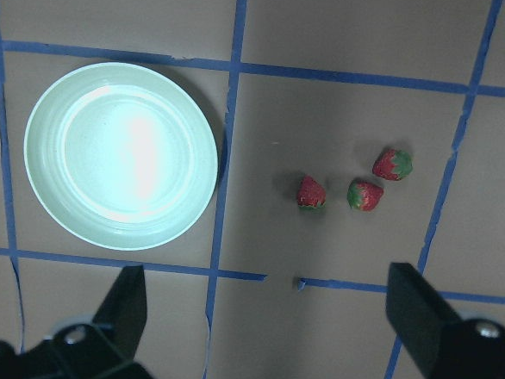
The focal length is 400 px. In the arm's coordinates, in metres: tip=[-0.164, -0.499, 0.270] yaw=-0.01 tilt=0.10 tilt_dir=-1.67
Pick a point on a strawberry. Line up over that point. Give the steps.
Strawberry: at (393, 166)
Where the gripper would land: (255, 137)
Gap right in the picture ≈ 0.136 m
Gap up in the picture ≈ -0.026 m
Picture right, in the arm's axes = (cos(yaw), sin(yaw)) = (cos(-0.01), sin(-0.01)) = (1.000, -0.010)
Picture up, in the arm's axes = (-sin(yaw), cos(yaw)) = (0.010, 1.000)
Move = gap right × picture right + gap up × picture up = 0.136 × (1.000, -0.010) + (-0.026) × (0.010, 1.000) = (0.136, -0.027) m
New position = tip + move = (-0.164, -0.499) + (0.136, -0.027) = (-0.028, -0.526) m
Distance to move = √(0.136² + (-0.027)²) = 0.139 m
Lined up before the move (within 0.02 m)? 0.139 ≥ 0.02, so no
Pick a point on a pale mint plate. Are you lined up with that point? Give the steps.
Pale mint plate: at (121, 156)
Where the gripper would land: (255, 137)
Gap right in the picture ≈ -0.141 m
Gap up in the picture ≈ -0.018 m
Picture right, in the arm's axes = (cos(yaw), sin(yaw)) = (cos(-0.01), sin(-0.01)) = (1.000, -0.010)
Picture up, in the arm's axes = (-sin(yaw), cos(yaw)) = (0.010, 1.000)
Move = gap right × picture right + gap up × picture up = -0.141 × (1.000, -0.010) + (-0.018) × (0.010, 1.000) = (-0.141, -0.017) m
New position = tip + move = (-0.164, -0.499) + (-0.141, -0.017) = (-0.305, -0.516) m
Distance to move = √((-0.141)² + (-0.017)²) = 0.142 m
Lined up (within 0.02 m)? 0.142 ≥ 0.02, so no
